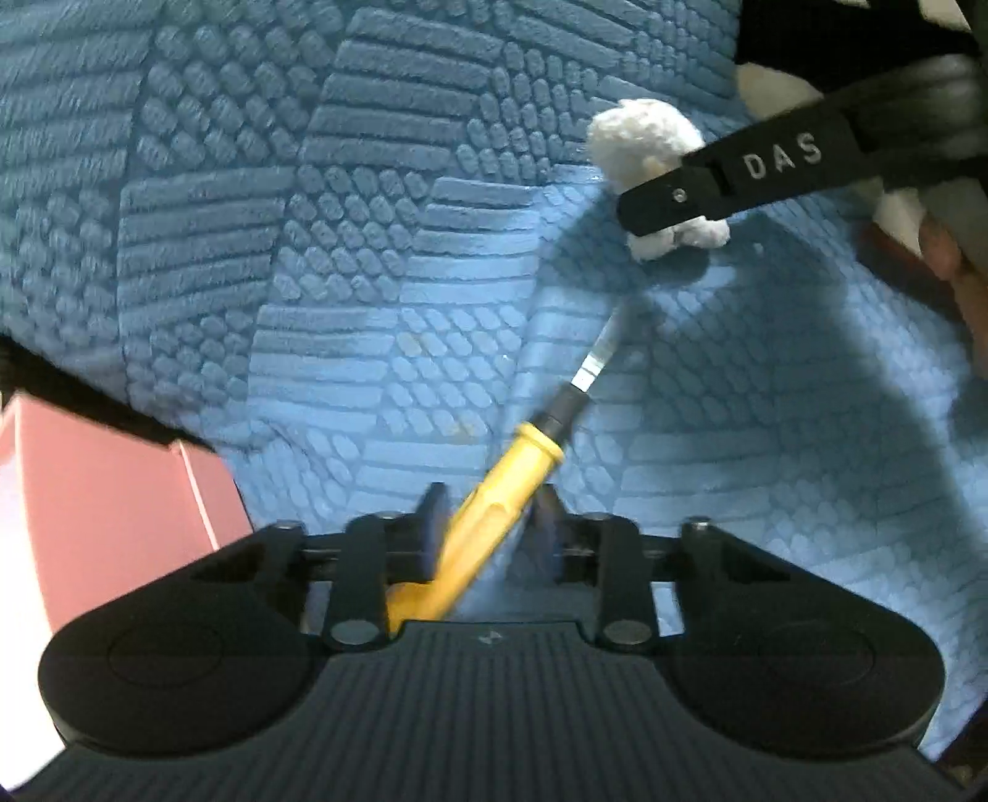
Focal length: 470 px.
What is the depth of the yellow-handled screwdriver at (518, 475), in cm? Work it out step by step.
Actual span ≈ 1.4 cm
Opposite edges: (499, 460), (536, 489)
Apparent span = √((536 - 499)² + (489 - 460)²) = 47 px
Depth = focal length × actual span / apparent span = 470 × 1.4 / 47 = 14.0 cm
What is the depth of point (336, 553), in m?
0.088
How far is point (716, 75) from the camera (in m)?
0.196
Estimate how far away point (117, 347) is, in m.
0.125
